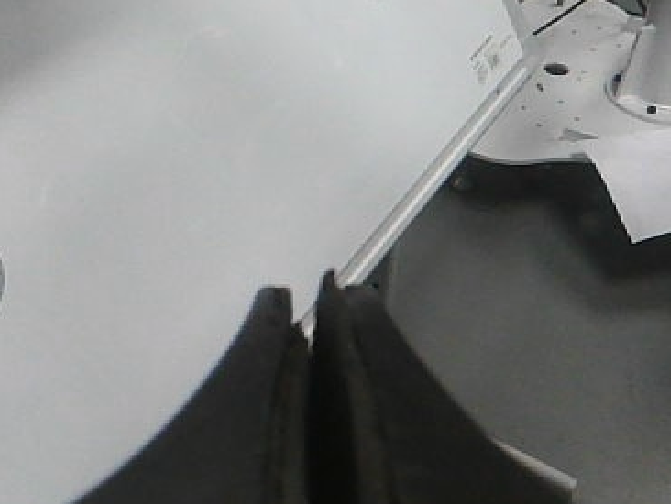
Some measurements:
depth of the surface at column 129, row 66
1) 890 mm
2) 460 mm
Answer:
2
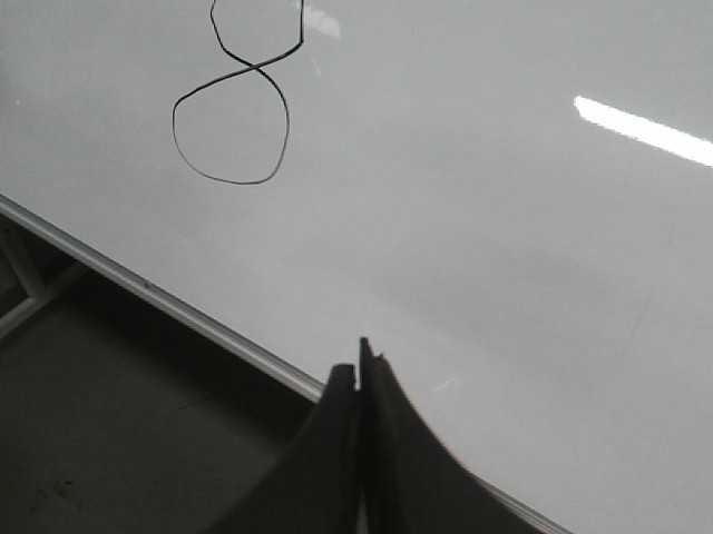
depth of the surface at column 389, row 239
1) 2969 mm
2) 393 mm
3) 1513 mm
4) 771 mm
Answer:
2
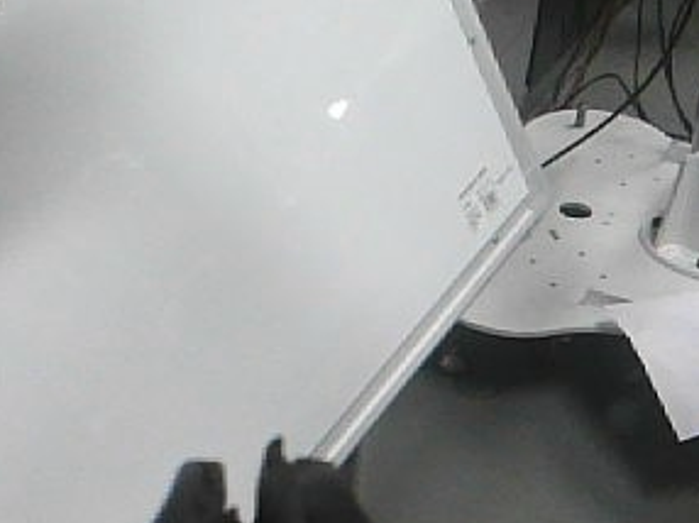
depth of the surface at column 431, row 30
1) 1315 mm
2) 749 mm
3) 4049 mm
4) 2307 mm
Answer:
2
